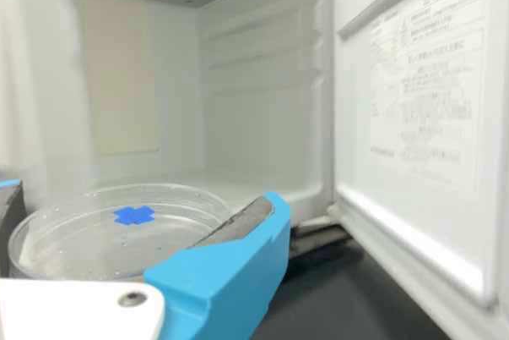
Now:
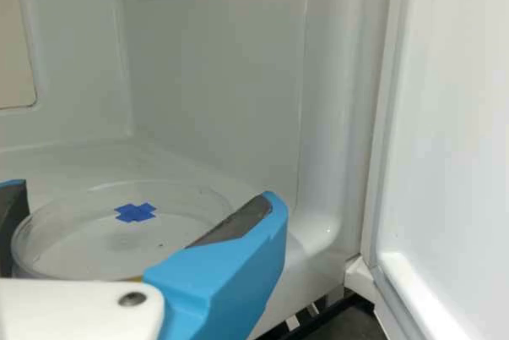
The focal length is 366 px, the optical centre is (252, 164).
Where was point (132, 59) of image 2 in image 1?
[210, 125]
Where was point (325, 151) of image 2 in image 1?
[313, 153]
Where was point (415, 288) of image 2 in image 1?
[346, 193]
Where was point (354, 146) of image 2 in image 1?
[325, 149]
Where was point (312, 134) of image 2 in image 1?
[308, 147]
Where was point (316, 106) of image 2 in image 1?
[309, 135]
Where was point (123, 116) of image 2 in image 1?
[201, 157]
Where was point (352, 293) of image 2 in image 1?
[330, 221]
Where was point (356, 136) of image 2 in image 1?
[325, 145]
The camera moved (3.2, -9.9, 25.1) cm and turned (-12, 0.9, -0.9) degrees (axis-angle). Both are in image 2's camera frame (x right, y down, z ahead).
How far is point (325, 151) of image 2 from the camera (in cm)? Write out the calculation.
In image 1: (313, 153)
Lens distortion: small
Corrected for the turn = (313, 153) rotated by (12, -0.9, 0.9) degrees = (310, 76)
Shift in y = 76 − 151 = -75 px
Pixels from centre = 76 − 164 = -88 px
Depth = (focal length × move down − pixels from centre × move ahead) / shift = (366 × (-9.9) − (-88) × 25.1) / (-75) = (-3623.4 − (-2208.8)) / (-75) = -1414.6 / (-75) = 18.9 cm
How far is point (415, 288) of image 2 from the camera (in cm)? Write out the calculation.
In image 1: (346, 193)
Lens distortion: small
Corrected for the turn = (346, 193) rotated by (12, -0.9, 0.9) degrees = (340, 117)
Shift in y = 117 − 288 = -171 px
Pixels from centre = 117 − 164 = -47 px
Depth = (focal length × move down − pixels from centre × move ahead) / shift = (366 × (-9.9) − (-47) × 25.1) / (-171) = (-3623.4 − (-1179.7)) / (-171) = -2443.7 / (-171) = 14.3 cm
